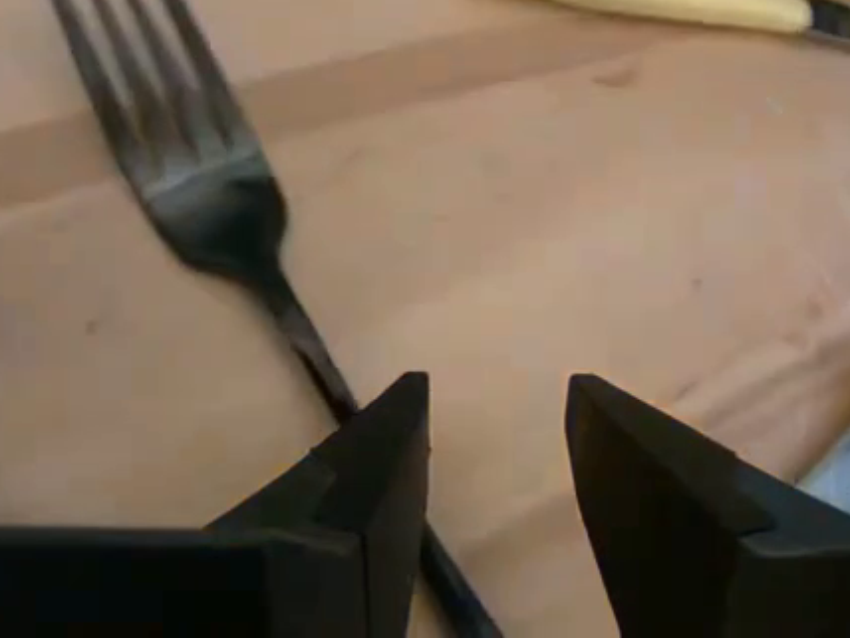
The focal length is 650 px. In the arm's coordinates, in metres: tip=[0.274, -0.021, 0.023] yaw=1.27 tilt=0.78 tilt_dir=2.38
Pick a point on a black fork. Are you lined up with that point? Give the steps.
Black fork: pixel (201, 183)
Where the gripper would land, going straight down: (405, 422)
Offset right in the image ≈ -0.048 m
Offset up in the image ≈ 0.047 m
Image right, in the arm's axes = (cos(yaw), sin(yaw)) = (cos(1.27), sin(1.27)) = (0.296, 0.955)
Image up, in the arm's axes = (-sin(yaw), cos(yaw)) = (-0.955, 0.296)
Move = offset right × image right + offset up × image up = -0.048 × (0.296, 0.955) + 0.047 × (-0.955, 0.296) = (-0.059, -0.032) m
Goal = tip + move = (0.274, -0.021) + (-0.059, -0.032) = (0.215, -0.053) m
Length of the move = √((-0.059)² + (-0.032)²) = 0.067 m
Lined up (within 0.02 m)? 0.067 ≥ 0.02, so no
